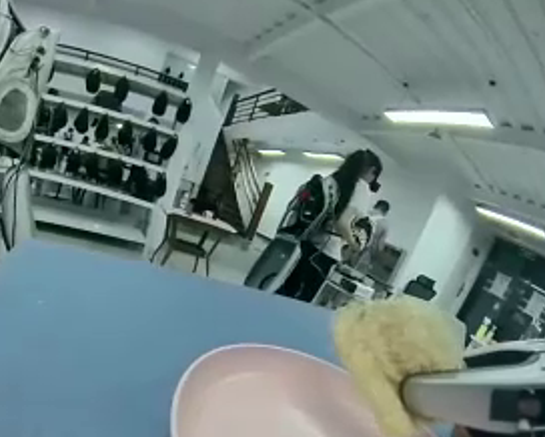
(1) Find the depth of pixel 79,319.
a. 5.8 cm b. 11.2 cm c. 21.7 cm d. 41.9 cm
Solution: c. 21.7 cm
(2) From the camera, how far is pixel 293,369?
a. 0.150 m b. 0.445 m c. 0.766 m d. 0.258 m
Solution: d. 0.258 m
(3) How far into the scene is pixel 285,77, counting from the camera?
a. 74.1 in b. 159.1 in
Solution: b. 159.1 in
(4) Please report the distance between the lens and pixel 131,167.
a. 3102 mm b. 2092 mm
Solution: a. 3102 mm
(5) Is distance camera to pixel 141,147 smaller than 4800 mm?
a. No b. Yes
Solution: b. Yes
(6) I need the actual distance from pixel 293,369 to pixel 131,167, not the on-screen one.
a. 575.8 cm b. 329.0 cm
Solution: b. 329.0 cm
